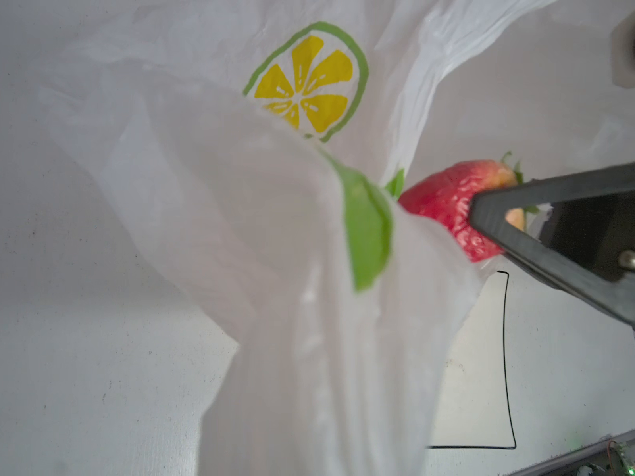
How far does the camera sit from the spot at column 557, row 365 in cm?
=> around 44.2 cm
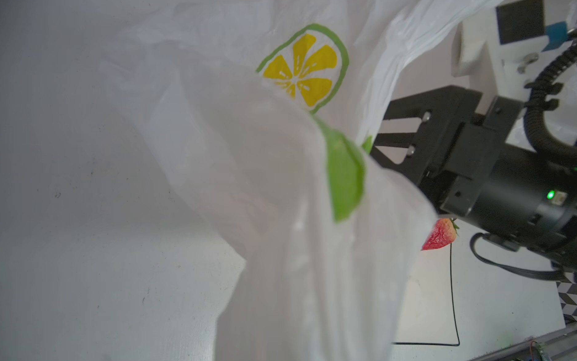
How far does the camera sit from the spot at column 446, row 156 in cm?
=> around 12.0 cm
